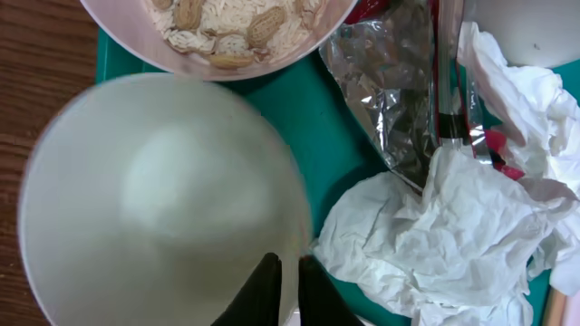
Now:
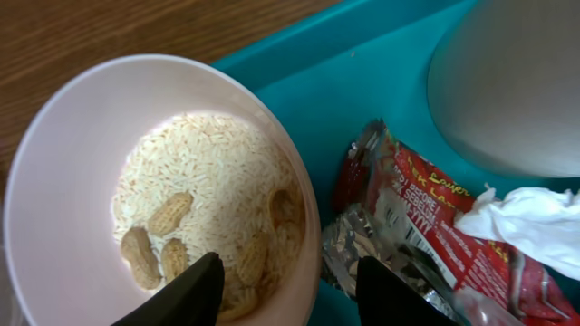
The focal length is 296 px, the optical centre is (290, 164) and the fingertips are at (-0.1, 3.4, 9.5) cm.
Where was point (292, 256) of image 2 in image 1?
[297, 41]
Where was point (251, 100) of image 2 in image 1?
out of view
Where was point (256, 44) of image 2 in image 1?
out of view
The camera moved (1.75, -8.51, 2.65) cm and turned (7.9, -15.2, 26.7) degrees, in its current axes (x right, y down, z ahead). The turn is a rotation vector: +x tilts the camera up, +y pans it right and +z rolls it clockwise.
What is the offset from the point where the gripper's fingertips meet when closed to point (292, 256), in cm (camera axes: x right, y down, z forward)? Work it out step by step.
Same point in image 1: (297, 41)
Lens distortion: small
Without the rotation = (297, 41) rotated by (-7.9, 15.2, -26.7) degrees = (327, 76)
Shift in y = 76 - 256 = -180 px
Pixels from centre = 76 - 164 = -88 px
Depth = (focal length * move down - pixels from centre * move ahead) / shift = (296 * (-8.51) - (-88) * 2.65) / (-180) = (-2518.96 - (-233.2)) / (-180) = -2285.76 / (-180) = 12.7 cm
Right of the camera = (x - centre x) * depth / focal length = (292 - 290) * 12.7 / 296 = 0.1 cm
Down from the camera = (y - centre y) * depth / focal length = (256 - 164) * 12.7 / 296 = 3.9 cm
From the fingertips = (right, down, depth) - fingertips = (0.1, 3.9, 12.7) - (-0.1, 3.4, 9.5) = (0.2, 0.5, 3.2) cm
Would closing now pinch that exact spot? no
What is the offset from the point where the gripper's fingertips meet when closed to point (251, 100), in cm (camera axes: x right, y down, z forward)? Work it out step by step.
Same point in image 1: out of view, so can't triangulate
Depth ~ 9.0 cm
Right of the camera = (x - centre x) * depth / focal length = (251 - 290) * 9.0 / 296 = -1.2 cm
Down from the camera = (y - centre y) * depth / focal length = (100 - 164) * 9.0 / 296 = -1.9 cm
From the fingertips = (right, down, depth) - fingertips = (-1.2, -1.9, 9.0) - (-0.1, 3.4, 9.5) = (-1.1, -5.3, -0.5) cm
Would closing now pinch that exact spot? no
